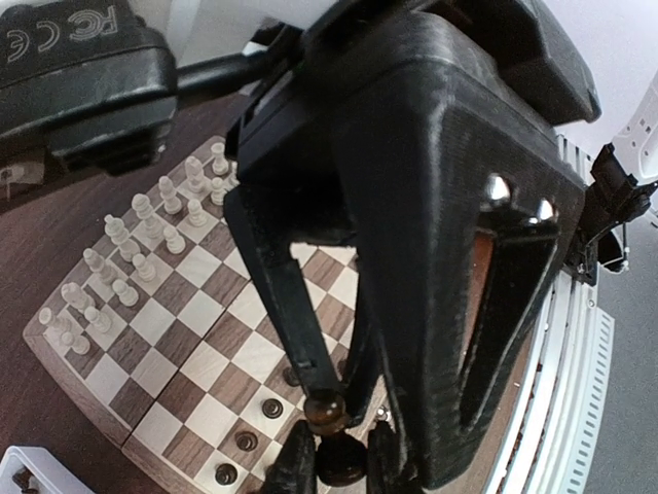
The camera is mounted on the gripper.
1. Please tell me the depth of the spot at [104, 283] as seen from the camera.
25.1 cm
2. Check whether the spot at [572, 454] lies at a greater depth than the spot at [602, 237]. (yes/no)
no
3. Is the spot at [564, 366] farther from the camera than the spot at [514, 436], or is it the other way around?
the spot at [564, 366]
4. i need the depth for the spot at [80, 250]
28.6 cm
